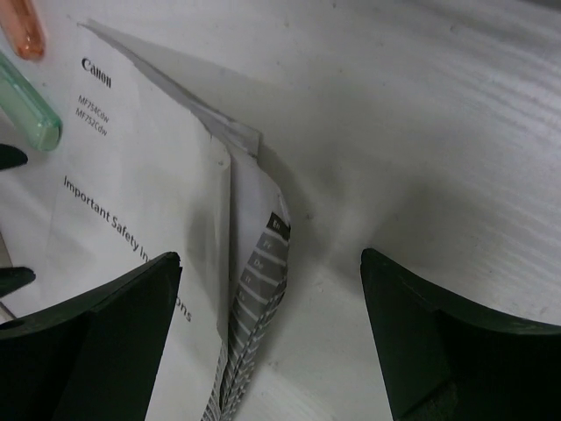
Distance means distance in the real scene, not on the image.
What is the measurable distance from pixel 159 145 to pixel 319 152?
91 millimetres

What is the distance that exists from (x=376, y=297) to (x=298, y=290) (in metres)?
0.052

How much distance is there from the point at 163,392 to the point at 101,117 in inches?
7.25

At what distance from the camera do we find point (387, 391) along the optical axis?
115mm

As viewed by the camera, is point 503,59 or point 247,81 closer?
point 503,59

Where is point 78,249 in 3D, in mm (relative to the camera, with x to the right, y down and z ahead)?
(-143, 26, 242)

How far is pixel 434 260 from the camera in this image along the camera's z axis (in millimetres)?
139

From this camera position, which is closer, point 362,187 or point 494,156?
point 494,156

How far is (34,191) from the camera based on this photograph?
0.249 metres

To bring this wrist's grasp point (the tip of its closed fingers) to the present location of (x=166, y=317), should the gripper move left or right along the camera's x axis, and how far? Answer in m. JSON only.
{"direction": "left", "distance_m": 0.039}

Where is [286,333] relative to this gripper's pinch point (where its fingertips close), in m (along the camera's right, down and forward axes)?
(0.007, 0.043, 0.030)

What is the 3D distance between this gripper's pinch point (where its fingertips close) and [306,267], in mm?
24

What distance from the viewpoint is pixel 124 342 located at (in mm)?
97

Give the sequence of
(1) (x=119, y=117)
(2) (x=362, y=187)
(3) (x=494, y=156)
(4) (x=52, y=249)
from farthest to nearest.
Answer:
(4) (x=52, y=249)
(1) (x=119, y=117)
(2) (x=362, y=187)
(3) (x=494, y=156)

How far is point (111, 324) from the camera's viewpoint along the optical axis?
9.0cm

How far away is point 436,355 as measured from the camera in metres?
0.077

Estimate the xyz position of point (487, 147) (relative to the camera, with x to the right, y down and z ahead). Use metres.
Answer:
(0.073, -0.023, 0.122)

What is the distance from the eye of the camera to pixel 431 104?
126 mm

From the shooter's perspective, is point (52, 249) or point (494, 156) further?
point (52, 249)

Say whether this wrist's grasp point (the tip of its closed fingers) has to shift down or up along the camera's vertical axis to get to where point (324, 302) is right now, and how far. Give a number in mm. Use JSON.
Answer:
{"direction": "down", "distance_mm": 23}

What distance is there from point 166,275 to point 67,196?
0.147 metres

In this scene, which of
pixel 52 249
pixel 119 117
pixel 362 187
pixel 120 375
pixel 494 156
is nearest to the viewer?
pixel 120 375

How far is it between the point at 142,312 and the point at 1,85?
207 mm

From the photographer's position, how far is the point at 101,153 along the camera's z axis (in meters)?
0.209

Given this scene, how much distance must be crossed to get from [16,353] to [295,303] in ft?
0.416

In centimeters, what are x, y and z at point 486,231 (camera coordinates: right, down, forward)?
(7.6, 0.7, 12.8)

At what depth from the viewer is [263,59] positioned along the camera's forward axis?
0.493 feet
